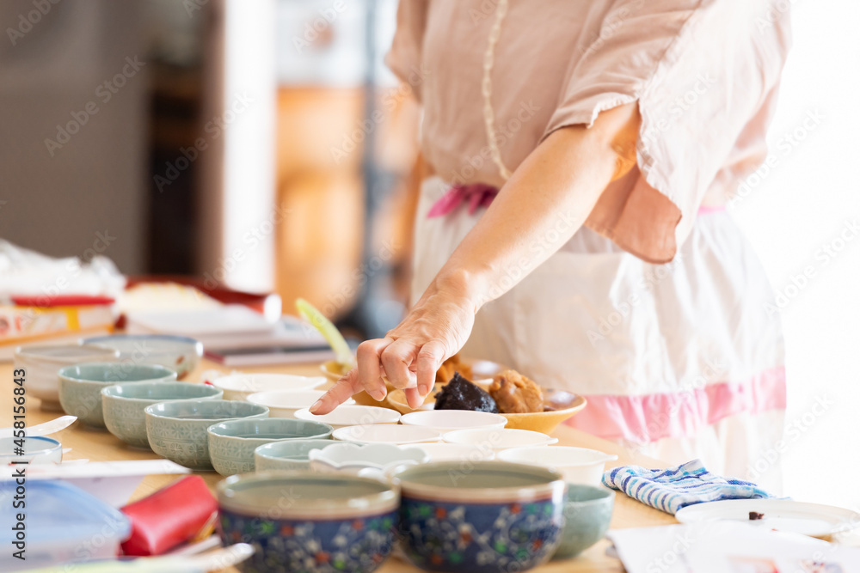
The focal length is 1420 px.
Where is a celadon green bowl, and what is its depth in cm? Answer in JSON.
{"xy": [254, 435], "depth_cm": 148.4}
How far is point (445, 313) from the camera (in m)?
1.613
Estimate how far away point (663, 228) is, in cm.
189.9
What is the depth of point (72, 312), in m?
2.344
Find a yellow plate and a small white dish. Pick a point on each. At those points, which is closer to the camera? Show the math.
Yellow plate: at (512, 420), depth ≈ 162.6 cm
Small white dish: at (563, 461), depth ≈ 141.4 cm
Depths: 141.4 < 162.6
Closer to the camera: small white dish
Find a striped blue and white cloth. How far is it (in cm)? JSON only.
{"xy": [678, 485], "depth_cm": 145.2}
